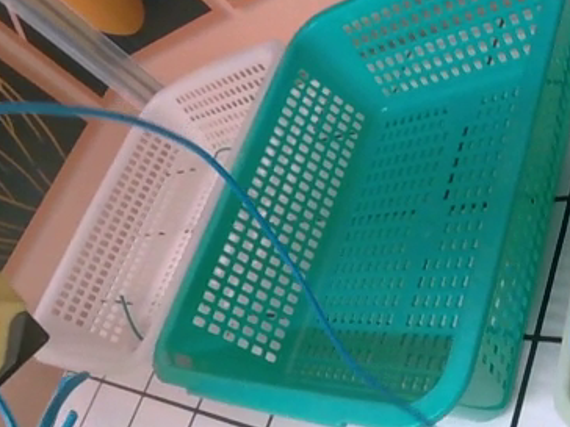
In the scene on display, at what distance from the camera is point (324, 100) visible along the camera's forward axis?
57.2cm

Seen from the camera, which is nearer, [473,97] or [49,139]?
[473,97]

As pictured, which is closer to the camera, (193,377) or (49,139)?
(193,377)

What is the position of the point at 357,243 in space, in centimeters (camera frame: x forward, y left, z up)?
(51.9, -6.1, -2.6)

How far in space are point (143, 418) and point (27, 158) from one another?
43.3cm

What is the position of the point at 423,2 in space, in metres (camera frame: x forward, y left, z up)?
(0.497, -0.108, 0.163)

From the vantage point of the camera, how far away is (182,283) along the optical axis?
471mm

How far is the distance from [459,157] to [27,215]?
608mm

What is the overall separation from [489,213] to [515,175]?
0.023m

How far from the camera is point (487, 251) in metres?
0.293

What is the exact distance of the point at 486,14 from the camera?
0.481m

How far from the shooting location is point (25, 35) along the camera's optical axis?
86.7 cm

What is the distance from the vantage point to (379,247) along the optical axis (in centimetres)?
49.6

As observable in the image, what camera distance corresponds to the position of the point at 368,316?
18.26 inches

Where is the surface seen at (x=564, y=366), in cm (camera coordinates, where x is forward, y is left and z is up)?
(25.8, -11.9, -6.5)

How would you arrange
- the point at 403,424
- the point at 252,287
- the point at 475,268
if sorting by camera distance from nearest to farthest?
the point at 403,424, the point at 475,268, the point at 252,287

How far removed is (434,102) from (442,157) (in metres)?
0.069

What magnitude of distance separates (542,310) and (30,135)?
0.725 metres

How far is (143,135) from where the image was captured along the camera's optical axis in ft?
2.489

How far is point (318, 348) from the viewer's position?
18.98 inches

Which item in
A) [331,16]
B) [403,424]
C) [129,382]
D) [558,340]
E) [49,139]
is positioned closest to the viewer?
[403,424]

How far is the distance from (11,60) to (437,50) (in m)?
0.599

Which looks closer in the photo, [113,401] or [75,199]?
[113,401]
